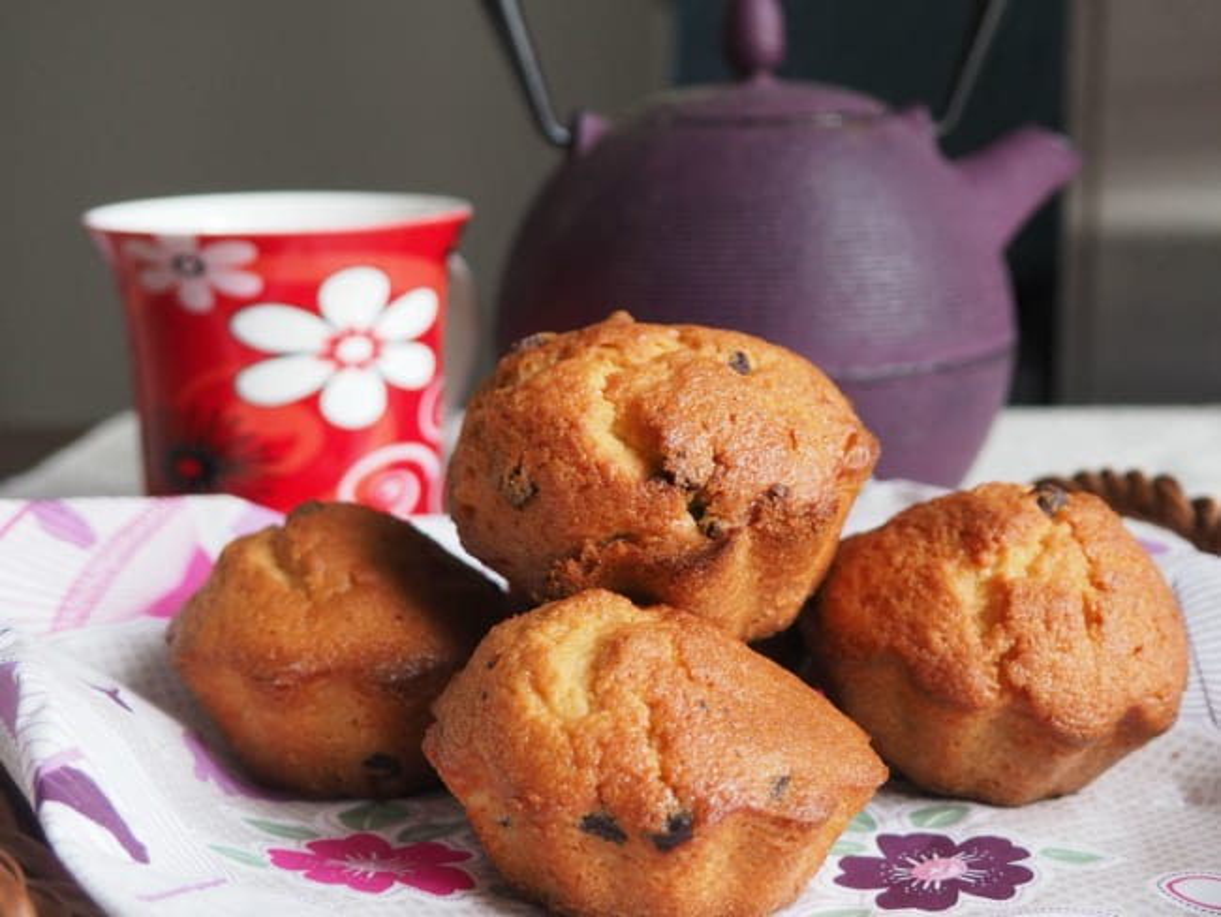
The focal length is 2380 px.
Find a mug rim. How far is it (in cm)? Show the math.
Location: (273, 213)
Edges: (81, 217), (472, 209)
Span in pixels = √((472 − 81)² + (217 − 209)²) = 391 px
True span ≈ 9.1 cm
Distance = focal length × true span / span in pixels = 2380 × 9.1 / 391 = 55.4 cm
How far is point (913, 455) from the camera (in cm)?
55.1
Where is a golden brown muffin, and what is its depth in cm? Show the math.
Location: (660, 470)
Edges: (453, 455), (859, 489)
Span in pixels = √((859 − 453)² + (489 − 455)²) = 407 px
True span ≈ 6.6 cm
Distance = focal length × true span / span in pixels = 2380 × 6.6 / 407 = 38.6 cm
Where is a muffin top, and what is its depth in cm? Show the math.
Location: (639, 726)
Edges: (440, 699), (876, 756)
Span in pixels = √((876 − 440)² + (756 − 699)²) = 440 px
True span ≈ 6.7 cm
Distance = focal length × true span / span in pixels = 2380 × 6.7 / 440 = 36.2 cm
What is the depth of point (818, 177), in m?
0.545
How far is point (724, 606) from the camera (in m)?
0.387
